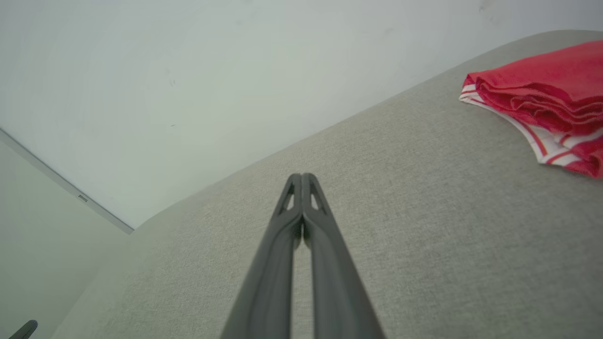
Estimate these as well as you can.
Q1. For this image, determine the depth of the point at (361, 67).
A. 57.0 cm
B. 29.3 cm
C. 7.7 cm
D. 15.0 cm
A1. A.

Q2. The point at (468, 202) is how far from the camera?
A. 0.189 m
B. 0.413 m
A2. A.

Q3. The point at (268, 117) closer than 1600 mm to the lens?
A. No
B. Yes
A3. B.

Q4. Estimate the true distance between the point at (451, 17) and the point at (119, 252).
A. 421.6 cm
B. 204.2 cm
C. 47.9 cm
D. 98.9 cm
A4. D.

